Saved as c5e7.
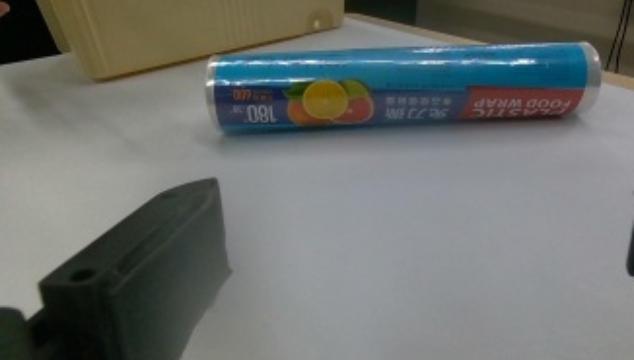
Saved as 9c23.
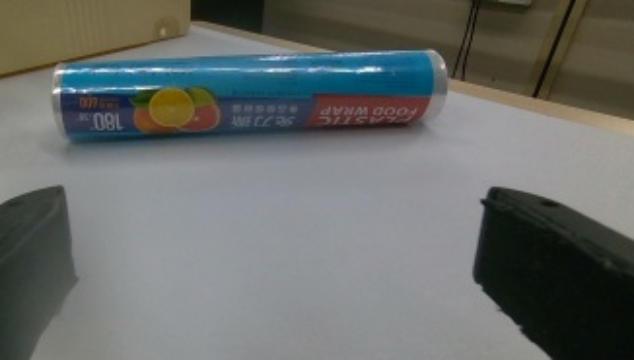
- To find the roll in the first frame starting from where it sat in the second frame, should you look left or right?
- Right.
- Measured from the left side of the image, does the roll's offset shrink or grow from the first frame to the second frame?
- Shrink.
